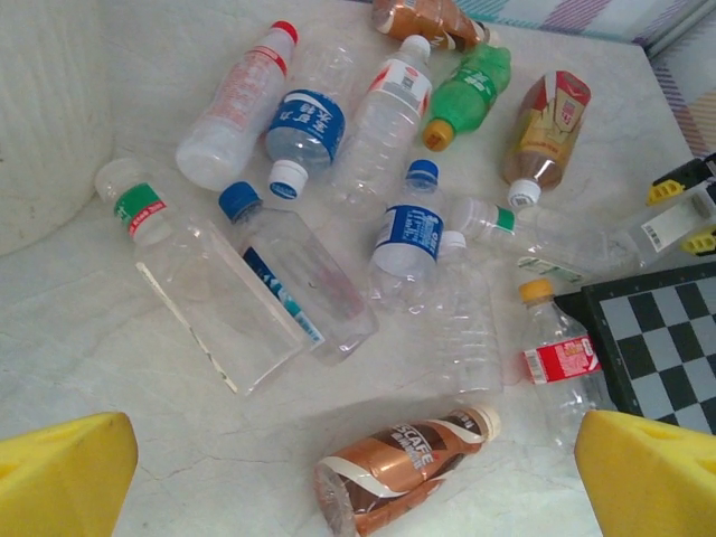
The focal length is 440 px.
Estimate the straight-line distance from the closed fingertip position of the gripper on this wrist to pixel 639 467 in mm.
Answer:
52

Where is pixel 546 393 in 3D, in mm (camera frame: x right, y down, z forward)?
(178, 112, 399)

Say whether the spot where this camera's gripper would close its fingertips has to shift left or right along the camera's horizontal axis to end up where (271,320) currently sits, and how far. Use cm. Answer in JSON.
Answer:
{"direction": "left", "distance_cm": 5.6}

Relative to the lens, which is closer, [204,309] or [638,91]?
[204,309]

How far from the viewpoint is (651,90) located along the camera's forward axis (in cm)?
68.7

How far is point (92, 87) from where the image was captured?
0.259 meters

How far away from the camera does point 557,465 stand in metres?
0.411

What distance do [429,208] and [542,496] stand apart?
0.926 ft

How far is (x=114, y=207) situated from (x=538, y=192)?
0.398 metres

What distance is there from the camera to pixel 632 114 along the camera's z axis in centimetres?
64.7

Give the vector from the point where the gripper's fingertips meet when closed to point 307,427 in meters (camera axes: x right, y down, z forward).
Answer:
(-0.036, 0.090, 0.254)

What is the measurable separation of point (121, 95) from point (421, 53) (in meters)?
0.303

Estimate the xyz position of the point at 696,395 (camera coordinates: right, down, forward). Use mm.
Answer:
(353, 128, 444)

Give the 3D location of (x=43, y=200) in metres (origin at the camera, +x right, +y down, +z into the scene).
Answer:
(-0.201, -0.045, 0.283)

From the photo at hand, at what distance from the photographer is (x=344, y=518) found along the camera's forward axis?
287 millimetres

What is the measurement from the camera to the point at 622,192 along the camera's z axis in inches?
22.77

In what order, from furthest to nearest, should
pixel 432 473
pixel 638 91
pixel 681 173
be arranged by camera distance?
pixel 638 91, pixel 681 173, pixel 432 473

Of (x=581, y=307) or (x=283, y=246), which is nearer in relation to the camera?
(x=283, y=246)

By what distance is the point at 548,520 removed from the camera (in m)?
0.390

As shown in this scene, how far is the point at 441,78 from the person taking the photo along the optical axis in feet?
1.734

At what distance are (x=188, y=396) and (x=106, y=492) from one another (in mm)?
259

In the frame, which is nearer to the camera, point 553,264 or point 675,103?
point 553,264

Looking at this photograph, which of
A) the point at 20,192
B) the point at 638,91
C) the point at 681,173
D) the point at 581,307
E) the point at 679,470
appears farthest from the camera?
the point at 638,91

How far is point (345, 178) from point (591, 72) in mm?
488

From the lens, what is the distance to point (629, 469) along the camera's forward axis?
0.077 m

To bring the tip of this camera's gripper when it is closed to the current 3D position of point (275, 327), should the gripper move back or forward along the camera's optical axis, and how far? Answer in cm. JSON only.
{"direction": "forward", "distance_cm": 20.6}

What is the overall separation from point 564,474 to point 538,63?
52.6 cm
